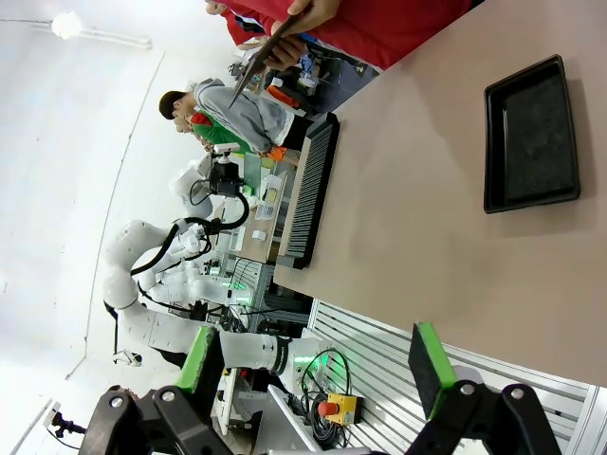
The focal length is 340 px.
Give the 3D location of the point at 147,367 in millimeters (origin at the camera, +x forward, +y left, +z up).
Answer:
(4941, 2604, -2184)

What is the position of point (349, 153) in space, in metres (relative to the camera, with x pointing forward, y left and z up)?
(0.888, -0.118, 0.219)

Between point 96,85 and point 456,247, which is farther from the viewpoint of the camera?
point 96,85

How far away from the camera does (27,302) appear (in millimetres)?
4079

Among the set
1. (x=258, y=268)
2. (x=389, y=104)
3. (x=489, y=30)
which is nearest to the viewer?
(x=489, y=30)

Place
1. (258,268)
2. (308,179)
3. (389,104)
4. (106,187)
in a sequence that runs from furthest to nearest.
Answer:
(106,187) → (258,268) → (308,179) → (389,104)

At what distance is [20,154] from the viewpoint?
3.922m

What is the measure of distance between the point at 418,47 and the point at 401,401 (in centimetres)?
79.1

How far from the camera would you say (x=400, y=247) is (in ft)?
1.943

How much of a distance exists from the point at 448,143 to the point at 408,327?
0.311m

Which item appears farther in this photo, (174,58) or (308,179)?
(174,58)

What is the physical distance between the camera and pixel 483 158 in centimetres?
44.5

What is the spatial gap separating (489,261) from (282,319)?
1919 millimetres

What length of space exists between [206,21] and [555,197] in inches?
202.41

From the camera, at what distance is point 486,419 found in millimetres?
92

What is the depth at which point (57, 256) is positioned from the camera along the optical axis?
4.322 m

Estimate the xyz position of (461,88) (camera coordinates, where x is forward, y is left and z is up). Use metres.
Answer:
(0.512, -0.271, 0.254)

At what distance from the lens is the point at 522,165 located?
0.357 m

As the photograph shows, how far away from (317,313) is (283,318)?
105.6 centimetres

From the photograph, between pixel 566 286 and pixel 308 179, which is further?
pixel 308 179

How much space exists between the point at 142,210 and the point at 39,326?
8.676ft

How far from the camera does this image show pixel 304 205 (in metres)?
1.059

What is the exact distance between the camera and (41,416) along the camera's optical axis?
2.557 metres
